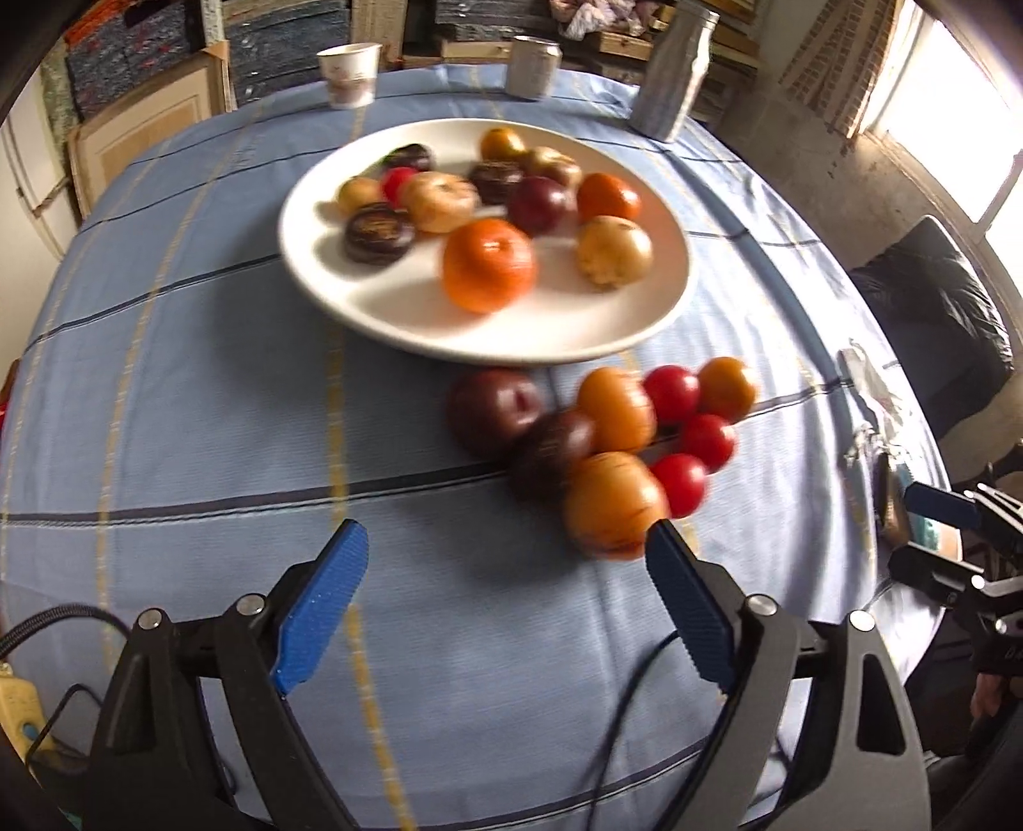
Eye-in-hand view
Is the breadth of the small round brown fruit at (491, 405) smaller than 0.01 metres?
no
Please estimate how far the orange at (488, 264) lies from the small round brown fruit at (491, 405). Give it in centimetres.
about 6.7 centimetres
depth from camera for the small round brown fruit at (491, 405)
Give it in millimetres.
about 149 millimetres
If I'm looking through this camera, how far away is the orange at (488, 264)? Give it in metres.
about 0.167 metres
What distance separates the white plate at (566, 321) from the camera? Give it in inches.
about 8.1 inches
